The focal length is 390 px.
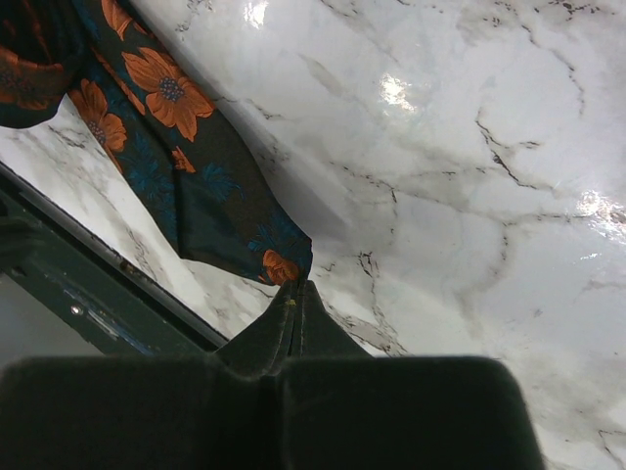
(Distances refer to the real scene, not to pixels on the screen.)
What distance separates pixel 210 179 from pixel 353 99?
2.87 inches

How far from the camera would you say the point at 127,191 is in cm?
22.5

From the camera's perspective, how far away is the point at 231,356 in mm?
77

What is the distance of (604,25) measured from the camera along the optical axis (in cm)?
9.5

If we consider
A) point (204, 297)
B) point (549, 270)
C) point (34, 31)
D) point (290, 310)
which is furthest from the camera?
point (204, 297)

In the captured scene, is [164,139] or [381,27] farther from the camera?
[164,139]

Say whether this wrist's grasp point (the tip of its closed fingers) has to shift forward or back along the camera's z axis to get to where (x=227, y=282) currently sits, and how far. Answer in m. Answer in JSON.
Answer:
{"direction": "forward", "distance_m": 0.075}

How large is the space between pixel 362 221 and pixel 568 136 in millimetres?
76

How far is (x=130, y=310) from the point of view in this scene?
0.305m

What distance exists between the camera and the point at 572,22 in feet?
0.320

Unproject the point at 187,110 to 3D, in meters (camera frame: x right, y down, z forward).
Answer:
(-0.053, -0.053, 0.159)

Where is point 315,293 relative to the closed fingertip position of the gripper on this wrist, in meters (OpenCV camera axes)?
(0.006, -0.001, -0.022)

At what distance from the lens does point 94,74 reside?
0.582ft

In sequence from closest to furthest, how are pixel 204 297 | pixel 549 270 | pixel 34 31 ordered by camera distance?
pixel 549 270, pixel 34 31, pixel 204 297

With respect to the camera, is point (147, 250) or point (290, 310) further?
point (147, 250)

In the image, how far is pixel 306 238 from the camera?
15.3 centimetres

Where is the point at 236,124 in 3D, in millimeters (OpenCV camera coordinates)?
(-34, -48, 164)

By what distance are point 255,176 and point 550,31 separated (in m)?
0.109

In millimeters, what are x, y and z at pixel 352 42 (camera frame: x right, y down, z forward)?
(12, -64, 125)

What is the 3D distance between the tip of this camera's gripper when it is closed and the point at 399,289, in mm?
46

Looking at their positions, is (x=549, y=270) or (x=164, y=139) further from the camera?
(x=164, y=139)

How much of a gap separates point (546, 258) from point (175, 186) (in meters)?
0.162

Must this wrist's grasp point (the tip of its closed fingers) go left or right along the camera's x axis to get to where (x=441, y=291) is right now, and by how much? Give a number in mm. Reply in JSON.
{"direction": "right", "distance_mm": 58}

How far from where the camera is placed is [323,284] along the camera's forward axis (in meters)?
0.188

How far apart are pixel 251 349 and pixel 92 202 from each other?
0.219 metres

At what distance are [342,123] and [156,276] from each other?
180 millimetres

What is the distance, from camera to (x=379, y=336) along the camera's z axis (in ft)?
0.616
